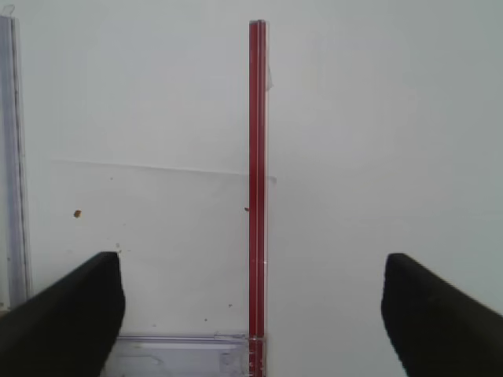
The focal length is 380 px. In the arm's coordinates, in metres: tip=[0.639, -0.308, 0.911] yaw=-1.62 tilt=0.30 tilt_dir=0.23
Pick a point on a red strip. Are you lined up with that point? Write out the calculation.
Red strip: at (258, 181)
Spot straight below the gripper: (268, 205)
Gap right in the image ≈ -0.007 m
Gap up in the image ≈ 0.018 m
Image right, in the arm's axes = (cos(yaw), sin(yaw)) = (cos(-1.62), sin(-1.62)) = (-0.049, -0.999)
Image up, in the arm's axes = (-sin(yaw), cos(yaw)) = (0.999, -0.049)
Move = gap right × image right + gap up × image up = -0.007 × (-0.049, -0.999) + 0.018 × (0.999, -0.049) = (0.018, 0.006) m
Target = tip + move = (0.639, -0.308) + (0.018, 0.006) = (0.657, -0.302) m
Length of the move = √(0.018² + 0.006²) = 0.019 m
Lined up (within 0.02 m)? 0.019 < 0.02, so yes
